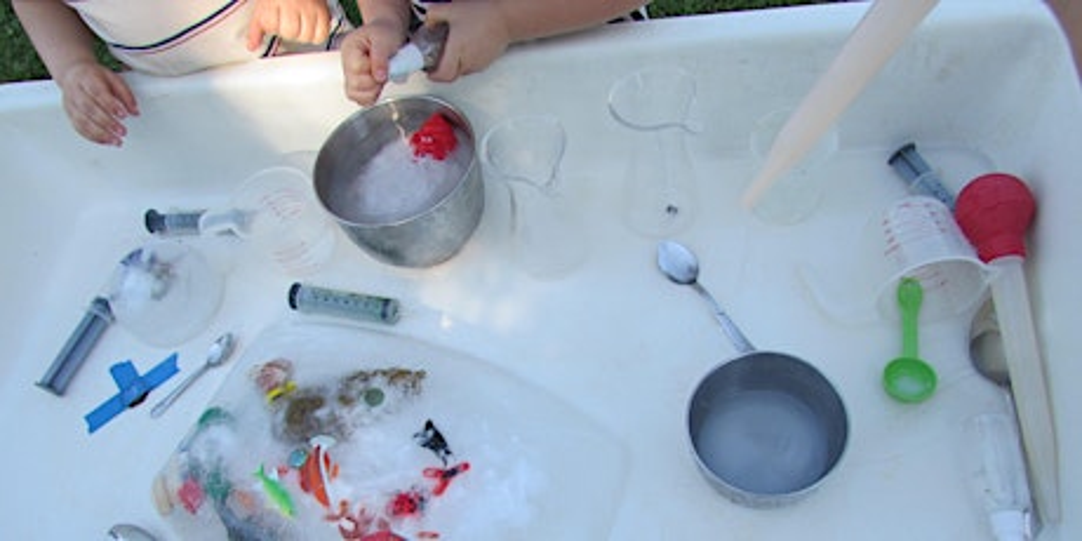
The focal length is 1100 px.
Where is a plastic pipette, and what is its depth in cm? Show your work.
Position in the image: (1005, 257)
Edge pixels: (989, 175), (1052, 523)
Span in the image = √((1052 - 989)² + (523 - 175)²) = 354 px
True span ≈ 27.2 cm
Distance from the camera = focal length · true span / span in the image = 1100 · 27.2 / 354 = 84.5 cm
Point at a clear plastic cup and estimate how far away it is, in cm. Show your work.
Position in the image: (535, 194)
Edge pixels: (516, 118), (556, 276)
Span in the image = √((556 - 516)² + (276 - 118)²) = 163 px
True span ≈ 14.3 cm
Distance from the camera = focal length · true span / span in the image = 1100 · 14.3 / 163 = 96.5 cm
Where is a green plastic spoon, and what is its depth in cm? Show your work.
Position in the image: (909, 363)
Edge pixels: (909, 278), (909, 401)
Span in the image = 401 - 278 = 123 px
True span ≈ 9.5 cm
Distance from the camera = focal length · true span / span in the image = 1100 · 9.5 / 123 = 85.0 cm
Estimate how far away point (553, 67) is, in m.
0.966
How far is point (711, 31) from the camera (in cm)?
94.7
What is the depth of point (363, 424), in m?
0.904
